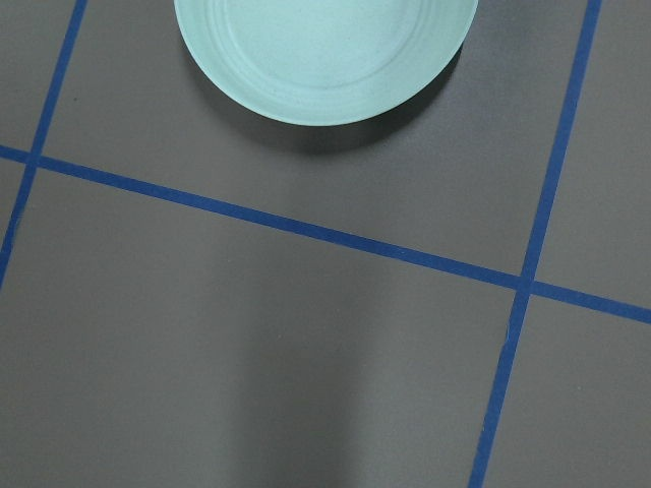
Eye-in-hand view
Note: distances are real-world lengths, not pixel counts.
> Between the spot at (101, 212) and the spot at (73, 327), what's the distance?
approximately 9.5 cm
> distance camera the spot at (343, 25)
approximately 36.9 cm
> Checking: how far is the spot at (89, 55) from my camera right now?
approximately 39.0 cm
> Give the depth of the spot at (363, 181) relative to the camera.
approximately 36.5 cm
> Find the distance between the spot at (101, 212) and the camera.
approximately 38.2 cm
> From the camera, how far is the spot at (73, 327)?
approximately 37.8 cm
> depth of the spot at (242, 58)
approximately 36.9 cm
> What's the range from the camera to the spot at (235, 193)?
approximately 37.3 cm
